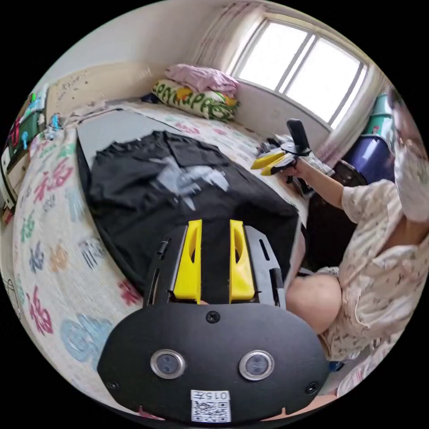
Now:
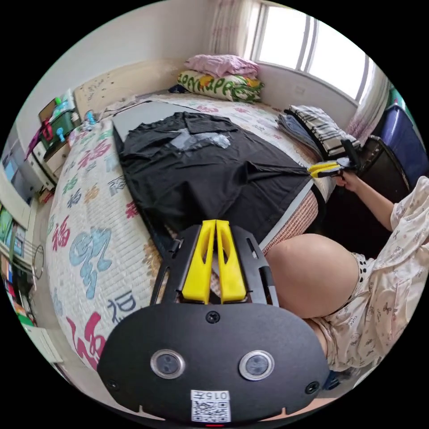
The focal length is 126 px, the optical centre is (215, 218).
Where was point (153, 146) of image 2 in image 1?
[135, 185]
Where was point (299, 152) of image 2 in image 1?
[282, 185]
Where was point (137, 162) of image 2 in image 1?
[117, 213]
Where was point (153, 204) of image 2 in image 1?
hidden
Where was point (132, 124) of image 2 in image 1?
[99, 140]
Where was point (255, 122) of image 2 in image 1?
[238, 149]
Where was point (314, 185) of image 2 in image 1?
[302, 223]
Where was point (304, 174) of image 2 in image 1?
[295, 214]
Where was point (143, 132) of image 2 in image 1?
[117, 156]
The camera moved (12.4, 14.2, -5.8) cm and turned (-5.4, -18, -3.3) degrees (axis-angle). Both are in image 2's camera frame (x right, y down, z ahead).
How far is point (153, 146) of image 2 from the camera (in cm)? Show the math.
In image 1: (135, 185)
Lens distortion: too large to triangulate
Depth: about 39.9 cm
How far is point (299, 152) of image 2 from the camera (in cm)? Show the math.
In image 1: (282, 185)
Lens distortion: too large to triangulate
Depth: about 53.1 cm
